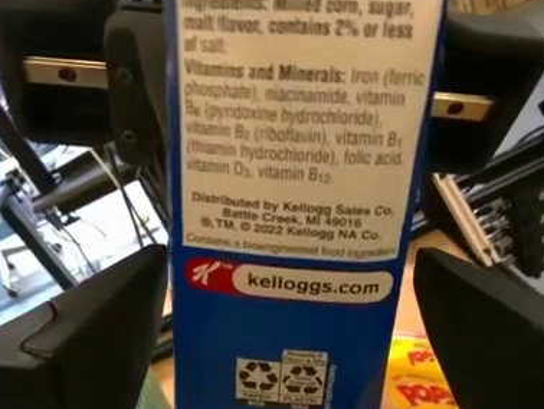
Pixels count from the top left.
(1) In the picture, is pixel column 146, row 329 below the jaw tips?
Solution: yep
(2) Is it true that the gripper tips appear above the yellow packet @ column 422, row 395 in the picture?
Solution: yep
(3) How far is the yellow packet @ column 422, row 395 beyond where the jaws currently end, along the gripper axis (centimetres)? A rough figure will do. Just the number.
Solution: 25
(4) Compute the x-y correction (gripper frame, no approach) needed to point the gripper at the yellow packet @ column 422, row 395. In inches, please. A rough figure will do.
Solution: right by 6, down by 11
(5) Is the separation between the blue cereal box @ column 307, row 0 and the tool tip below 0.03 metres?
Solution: nope
